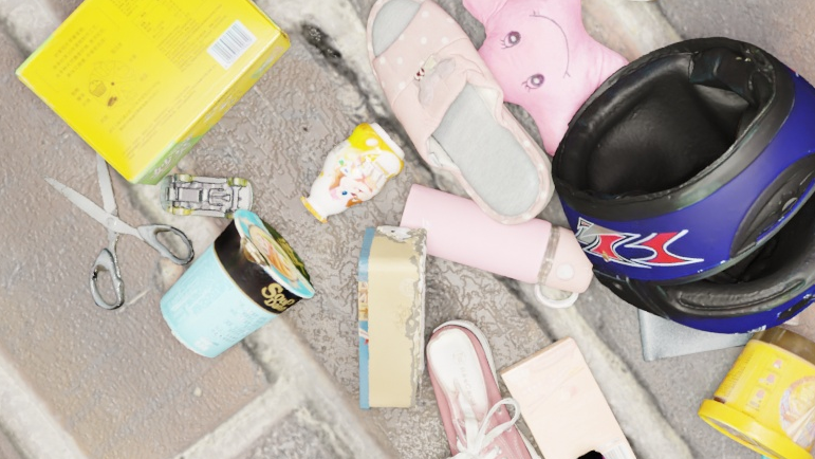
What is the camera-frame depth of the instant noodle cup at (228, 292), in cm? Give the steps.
Opposite edges: (164, 320), (288, 244)
True size across the line of sight ≈ 14.3 cm
Size in the image = √((288 − 164)² + (320 − 244)²) = 145 px
Focal length ≈ 970 px
Depth = focal length × true size ÷ size in the image = 970 × 14.3 ÷ 145 = 95.7 cm
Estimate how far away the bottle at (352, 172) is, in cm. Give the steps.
Opposite edges: (311, 213), (390, 137)
True size across the line of sight ≈ 11.0 cm
Size in the image = √((390 − 311)² + (213 − 137)²) = 110 px
Depth = focal length × true size ÷ size in the image = 970 × 11.0 ÷ 110 = 97.0 cm
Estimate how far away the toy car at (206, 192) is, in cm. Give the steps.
Opposite edges: (160, 193), (253, 198)
True size across the line of sight ≈ 9.4 cm
Size in the image = √((253 − 160)² + (198 − 193)²) = 93 px
Depth = focal length × true size ÷ size in the image = 970 × 9.4 ÷ 93 = 98.0 cm
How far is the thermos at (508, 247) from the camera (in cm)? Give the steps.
Opposite edges: (406, 201), (591, 282)
True size across the line of sight ≈ 20.5 cm
Size in the image = √((591 − 406)² + (282 − 201)²) = 202 px
Depth = focal length × true size ÷ size in the image = 970 × 20.5 ÷ 202 = 98.4 cm
